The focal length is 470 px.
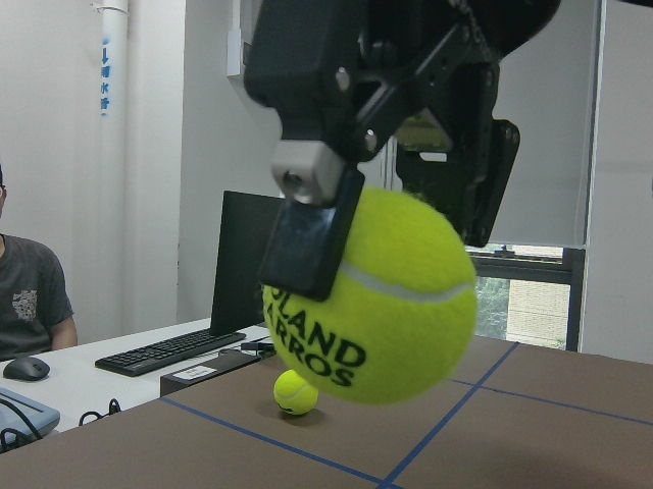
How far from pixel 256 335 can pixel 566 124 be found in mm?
1775

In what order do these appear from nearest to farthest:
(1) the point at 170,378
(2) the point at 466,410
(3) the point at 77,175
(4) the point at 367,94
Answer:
(4) the point at 367,94, (2) the point at 466,410, (1) the point at 170,378, (3) the point at 77,175

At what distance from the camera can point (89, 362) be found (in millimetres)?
1225

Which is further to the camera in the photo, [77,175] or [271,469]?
[77,175]

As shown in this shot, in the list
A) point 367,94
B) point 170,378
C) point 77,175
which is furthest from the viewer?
point 77,175

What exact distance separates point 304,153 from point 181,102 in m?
2.426

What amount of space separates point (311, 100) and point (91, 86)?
2841 mm

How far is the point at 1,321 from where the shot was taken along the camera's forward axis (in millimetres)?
1449

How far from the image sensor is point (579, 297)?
2.337 m

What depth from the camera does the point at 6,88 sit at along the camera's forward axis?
225.5cm

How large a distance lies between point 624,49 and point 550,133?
0.452 m

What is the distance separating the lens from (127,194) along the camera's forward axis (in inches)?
100.07

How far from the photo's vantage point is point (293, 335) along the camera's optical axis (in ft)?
0.477

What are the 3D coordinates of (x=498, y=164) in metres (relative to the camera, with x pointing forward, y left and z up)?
(0.209, -0.076, 0.036)

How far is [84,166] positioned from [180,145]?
0.605 m

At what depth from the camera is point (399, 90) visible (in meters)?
0.143

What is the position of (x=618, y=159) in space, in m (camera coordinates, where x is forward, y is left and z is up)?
(2.090, -1.293, 0.386)

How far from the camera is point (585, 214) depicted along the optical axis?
222.9 cm

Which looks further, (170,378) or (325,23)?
(170,378)

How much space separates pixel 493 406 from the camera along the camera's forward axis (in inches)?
30.92

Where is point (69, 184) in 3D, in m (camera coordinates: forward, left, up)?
(2.546, 1.381, 0.332)

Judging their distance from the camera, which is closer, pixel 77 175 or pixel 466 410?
pixel 466 410

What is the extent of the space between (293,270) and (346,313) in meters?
0.020
